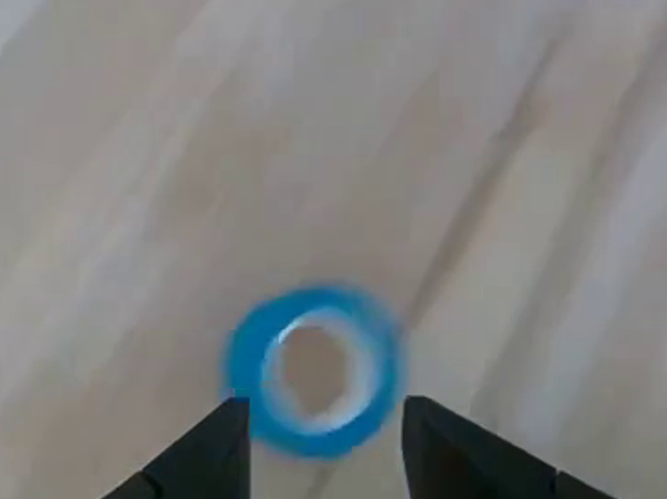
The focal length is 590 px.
If the end effector travels 200 mm straight along where it's pointed, does it stop short of the blue tape roll seen at (314,372)? Yes or no? No
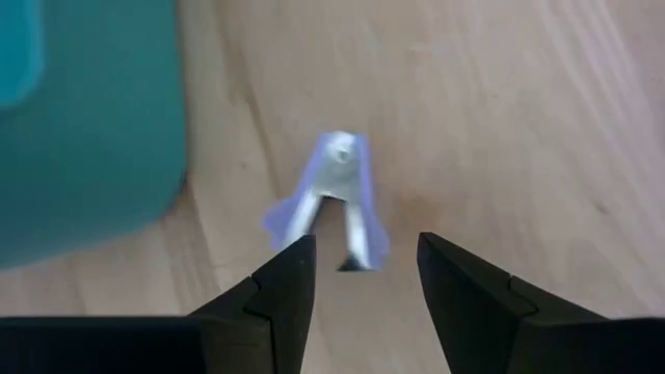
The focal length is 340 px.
If the end effector travels 70 mm straight along where it's pointed, does it stop short of the stapler remover seen at (337,193)? Yes or no? No
